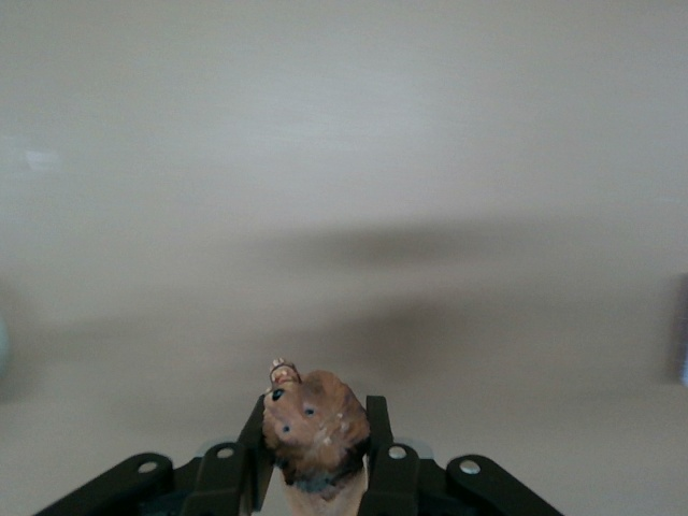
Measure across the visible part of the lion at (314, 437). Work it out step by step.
Actual size: about 3.3 cm
Opposite edges: (264, 437), (369, 437)
Size in pixels = 369 - 264 = 105 px
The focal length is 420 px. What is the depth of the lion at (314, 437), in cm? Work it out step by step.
Distance from the camera = focal length * actual size / size in pixels = 420 * 3.3 / 105 = 13.2 cm
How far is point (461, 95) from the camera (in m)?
0.287
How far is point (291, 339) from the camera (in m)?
0.328
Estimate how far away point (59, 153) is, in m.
0.306
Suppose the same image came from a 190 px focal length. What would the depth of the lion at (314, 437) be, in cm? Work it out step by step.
Distance from the camera = focal length * actual size / size in pixels = 190 * 3.3 / 105 = 6.0 cm
